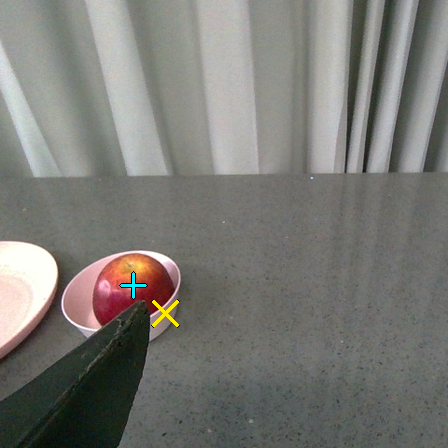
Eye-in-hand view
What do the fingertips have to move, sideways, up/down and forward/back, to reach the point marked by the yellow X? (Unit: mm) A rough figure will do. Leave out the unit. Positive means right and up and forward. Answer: [-118, -194, 207]
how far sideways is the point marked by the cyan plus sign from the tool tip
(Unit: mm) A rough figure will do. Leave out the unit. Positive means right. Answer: -143
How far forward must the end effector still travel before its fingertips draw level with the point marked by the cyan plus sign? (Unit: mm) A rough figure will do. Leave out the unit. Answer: 207
